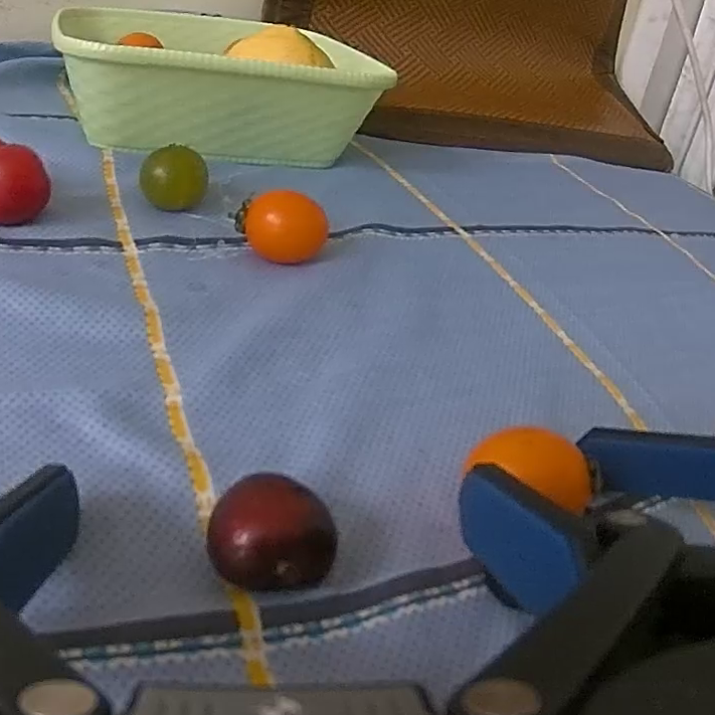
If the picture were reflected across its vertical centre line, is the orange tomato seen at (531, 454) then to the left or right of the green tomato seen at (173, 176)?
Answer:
Left.
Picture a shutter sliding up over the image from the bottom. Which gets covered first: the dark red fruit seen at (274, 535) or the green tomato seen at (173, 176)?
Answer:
The dark red fruit.
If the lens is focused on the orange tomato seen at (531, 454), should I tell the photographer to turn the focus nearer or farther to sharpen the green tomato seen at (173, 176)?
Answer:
Farther.
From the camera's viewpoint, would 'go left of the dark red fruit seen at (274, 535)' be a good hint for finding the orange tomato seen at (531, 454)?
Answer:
No.
